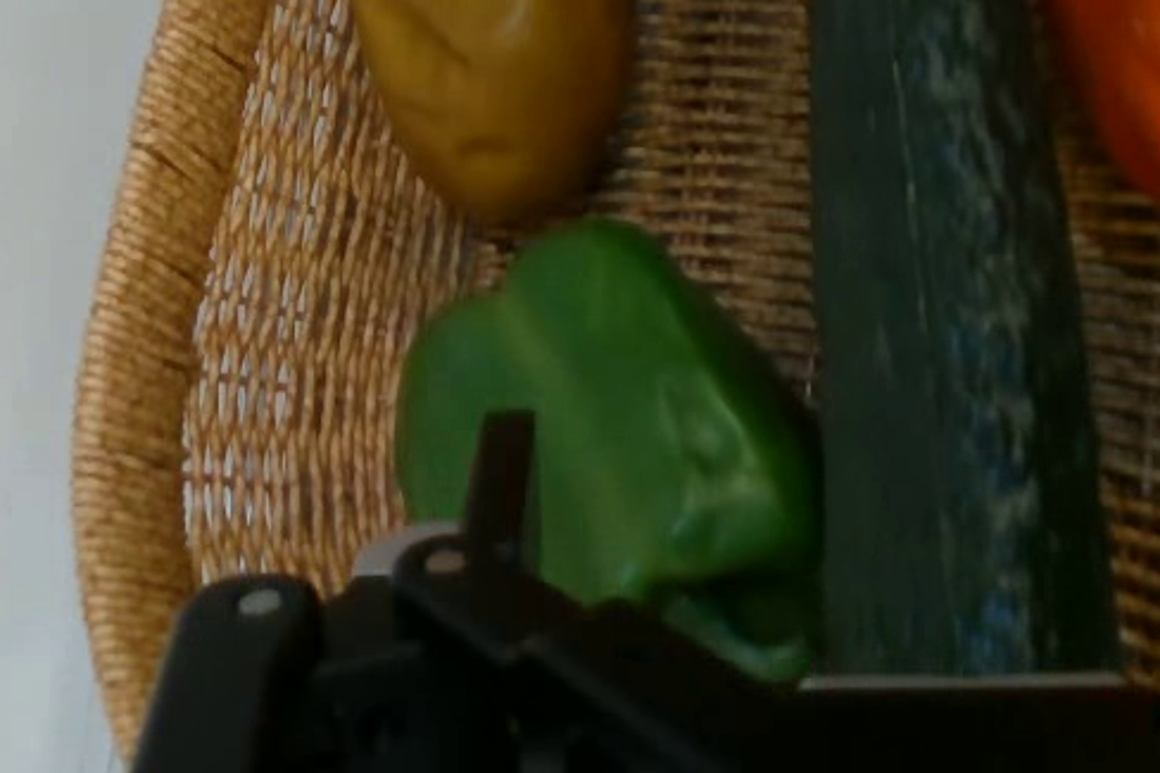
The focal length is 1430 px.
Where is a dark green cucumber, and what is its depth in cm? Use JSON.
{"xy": [966, 524], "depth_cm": 19.5}
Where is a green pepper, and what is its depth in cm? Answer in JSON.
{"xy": [673, 445], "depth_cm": 22.8}
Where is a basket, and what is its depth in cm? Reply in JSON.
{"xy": [279, 260], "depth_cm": 31.7}
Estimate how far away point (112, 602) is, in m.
0.268
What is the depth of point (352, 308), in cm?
32.6
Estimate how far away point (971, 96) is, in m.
0.218
